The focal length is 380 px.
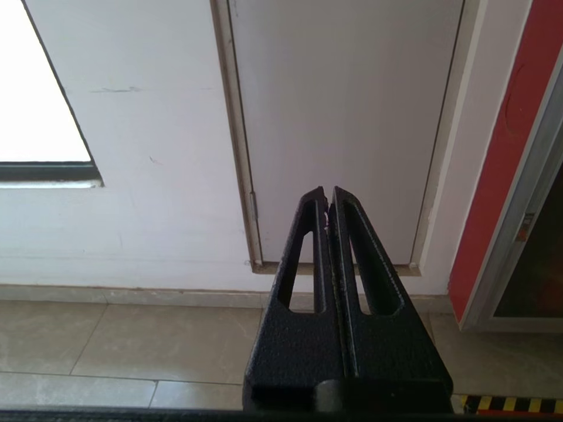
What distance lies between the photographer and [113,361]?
134.2 cm

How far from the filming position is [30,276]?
1530 millimetres

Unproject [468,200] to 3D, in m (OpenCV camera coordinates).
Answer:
(0.532, -0.030, 1.055)

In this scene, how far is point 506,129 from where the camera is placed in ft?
2.782

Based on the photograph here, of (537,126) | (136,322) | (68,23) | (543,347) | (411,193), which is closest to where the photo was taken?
(537,126)

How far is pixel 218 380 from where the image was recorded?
1256mm

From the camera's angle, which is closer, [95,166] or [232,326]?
[95,166]

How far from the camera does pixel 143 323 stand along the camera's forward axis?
1.454 m

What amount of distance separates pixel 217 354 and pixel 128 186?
2.118ft

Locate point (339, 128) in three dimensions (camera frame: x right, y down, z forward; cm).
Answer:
(15.8, -22.2, 101.1)

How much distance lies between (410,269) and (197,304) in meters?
0.810

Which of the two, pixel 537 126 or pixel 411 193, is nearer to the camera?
pixel 537 126

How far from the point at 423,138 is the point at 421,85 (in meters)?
0.143

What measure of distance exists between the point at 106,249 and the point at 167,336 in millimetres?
382

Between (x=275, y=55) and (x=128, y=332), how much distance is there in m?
1.119

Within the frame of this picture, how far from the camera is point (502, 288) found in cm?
100.1

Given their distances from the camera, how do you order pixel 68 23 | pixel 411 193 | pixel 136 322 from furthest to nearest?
pixel 136 322 → pixel 411 193 → pixel 68 23

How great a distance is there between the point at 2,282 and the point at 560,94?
1.949m

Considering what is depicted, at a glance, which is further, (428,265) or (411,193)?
(428,265)

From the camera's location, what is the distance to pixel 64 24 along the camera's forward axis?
90.6 cm

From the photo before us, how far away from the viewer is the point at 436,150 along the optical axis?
1.019m

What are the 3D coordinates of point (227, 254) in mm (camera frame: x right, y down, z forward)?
(-184, 148, 1323)

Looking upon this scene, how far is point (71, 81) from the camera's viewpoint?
993 millimetres
